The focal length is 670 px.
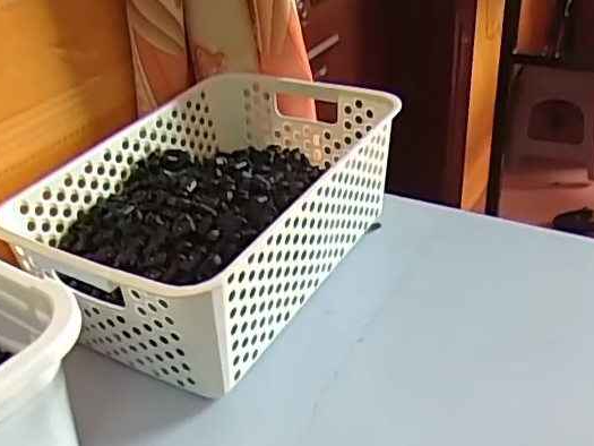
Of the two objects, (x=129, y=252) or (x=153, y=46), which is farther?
(x=153, y=46)

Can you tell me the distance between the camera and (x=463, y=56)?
5.574 ft

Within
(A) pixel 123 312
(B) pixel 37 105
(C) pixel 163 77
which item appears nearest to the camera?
(A) pixel 123 312

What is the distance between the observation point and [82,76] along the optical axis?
24.13 inches

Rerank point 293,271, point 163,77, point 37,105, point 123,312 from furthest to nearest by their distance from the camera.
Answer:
point 163,77
point 37,105
point 293,271
point 123,312

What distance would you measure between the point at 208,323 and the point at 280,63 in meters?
0.30

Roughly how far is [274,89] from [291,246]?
0.21m

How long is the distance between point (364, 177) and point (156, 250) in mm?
187

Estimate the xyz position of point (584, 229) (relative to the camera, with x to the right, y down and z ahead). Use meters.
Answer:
(0.715, 0.015, 1.705)

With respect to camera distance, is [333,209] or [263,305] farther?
[333,209]

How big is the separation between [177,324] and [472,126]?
59.49 inches

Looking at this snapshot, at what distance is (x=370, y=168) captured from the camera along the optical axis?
562mm

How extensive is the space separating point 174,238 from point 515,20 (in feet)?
3.87

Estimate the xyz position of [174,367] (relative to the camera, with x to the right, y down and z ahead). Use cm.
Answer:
(-8.3, 9.8, 45.7)

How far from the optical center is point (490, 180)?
1.88 meters

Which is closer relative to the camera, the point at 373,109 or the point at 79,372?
the point at 79,372

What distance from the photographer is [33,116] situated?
550mm

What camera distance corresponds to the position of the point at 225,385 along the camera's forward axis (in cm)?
46.3

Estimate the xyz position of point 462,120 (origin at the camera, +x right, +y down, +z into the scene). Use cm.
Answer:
(47.4, -29.4, 195.6)

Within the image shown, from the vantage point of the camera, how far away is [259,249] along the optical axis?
1.448 ft

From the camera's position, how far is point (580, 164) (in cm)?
187.0

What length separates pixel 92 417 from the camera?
1.512 feet

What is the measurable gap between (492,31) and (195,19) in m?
1.14
